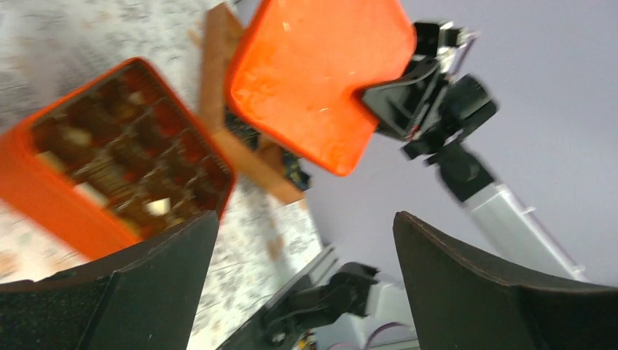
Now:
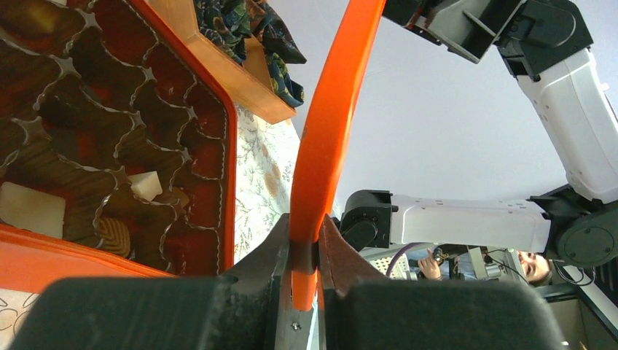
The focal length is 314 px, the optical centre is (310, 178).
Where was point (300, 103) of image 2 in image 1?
[307, 187]
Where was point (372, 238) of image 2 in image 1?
[350, 304]
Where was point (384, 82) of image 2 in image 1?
[390, 179]
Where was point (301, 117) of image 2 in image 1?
[318, 206]
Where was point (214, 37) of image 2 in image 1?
[234, 130]
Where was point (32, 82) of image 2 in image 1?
[109, 137]
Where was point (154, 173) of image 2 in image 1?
[164, 200]
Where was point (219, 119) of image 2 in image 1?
[223, 182]
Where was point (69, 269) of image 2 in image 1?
[94, 230]
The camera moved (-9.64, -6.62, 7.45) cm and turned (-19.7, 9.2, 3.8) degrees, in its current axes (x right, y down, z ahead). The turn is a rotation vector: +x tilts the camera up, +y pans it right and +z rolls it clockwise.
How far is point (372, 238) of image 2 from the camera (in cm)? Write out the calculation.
In image 1: (350, 304)
Lens distortion: small
With the camera's turn undone = (350, 304) rotated by (19.7, -9.2, -3.8) degrees = (302, 188)
Shift in x = 302 − 372 = -70 px
Pixels from centre = 302 − 310 = -8 px
Depth = (focal length × move right − pixels from centre × move ahead) ÷ shift = (314 × (-9.64) − (-8) × 7.45) ÷ (-70) = (-3026.96 − (-59.6)) ÷ (-70) = -2967.36 ÷ (-70) = 42.4 cm
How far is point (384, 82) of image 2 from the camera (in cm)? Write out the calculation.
In image 1: (390, 179)
Lens distortion: small
With the camera's turn undone = (390, 179) rotated by (19.7, -9.2, -3.8) degrees = (337, 64)
Shift in x = 337 − 384 = -47 px
Pixels from centre = 337 − 310 = 27 px
Depth = (focal length × move right − pixels from centre × move ahead) ÷ shift = (314 × (-9.64) − 27 × 7.45) ÷ (-47) = (-3026.96 − 201.15) ÷ (-47) = -3228.11 ÷ (-47) = 68.7 cm
